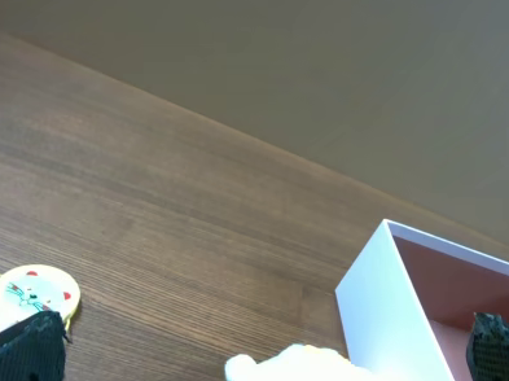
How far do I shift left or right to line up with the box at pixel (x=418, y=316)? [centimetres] Right 9.5cm.
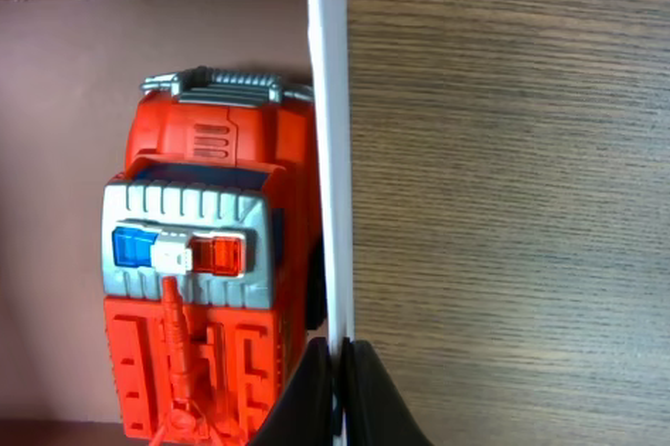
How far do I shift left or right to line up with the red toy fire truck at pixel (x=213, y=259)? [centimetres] Left 3.2cm.
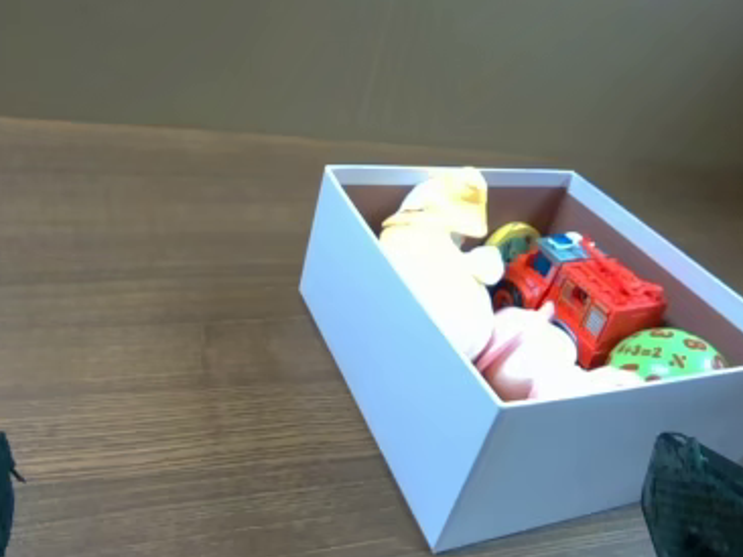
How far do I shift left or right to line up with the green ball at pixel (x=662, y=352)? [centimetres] Right 16.8cm.
